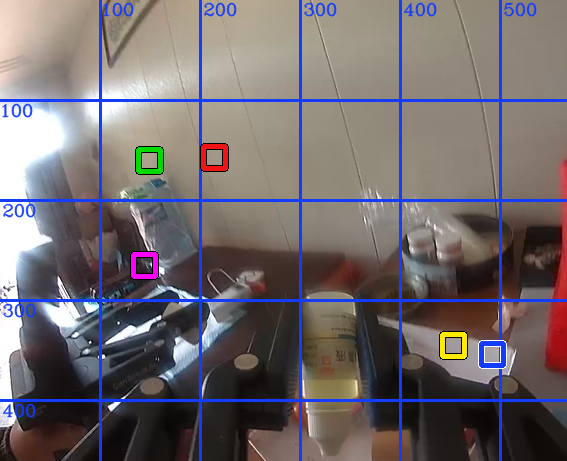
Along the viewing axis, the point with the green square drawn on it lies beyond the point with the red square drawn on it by 0.49 m.
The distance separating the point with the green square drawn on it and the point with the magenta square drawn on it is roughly 0.88 m.
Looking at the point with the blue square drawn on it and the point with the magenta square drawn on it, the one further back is the point with the magenta square drawn on it.
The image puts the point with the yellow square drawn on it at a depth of 0.40 m.
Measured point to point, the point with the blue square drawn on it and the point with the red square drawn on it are 1.25 m apart.
